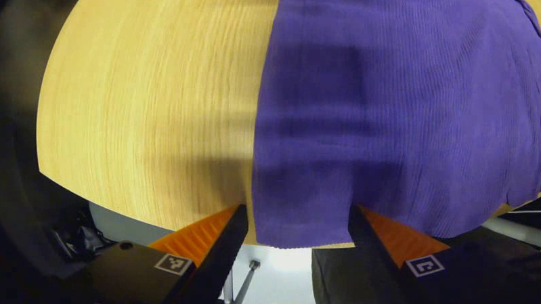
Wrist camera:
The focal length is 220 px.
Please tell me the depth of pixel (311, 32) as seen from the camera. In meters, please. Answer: ~0.145 m.
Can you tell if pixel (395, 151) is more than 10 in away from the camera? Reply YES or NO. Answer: NO.
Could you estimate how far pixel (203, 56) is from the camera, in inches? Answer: ~6.3 in.
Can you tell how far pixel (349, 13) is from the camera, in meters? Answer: ~0.136 m.
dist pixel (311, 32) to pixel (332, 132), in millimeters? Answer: ~92 mm.
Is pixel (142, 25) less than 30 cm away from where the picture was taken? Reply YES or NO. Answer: YES.
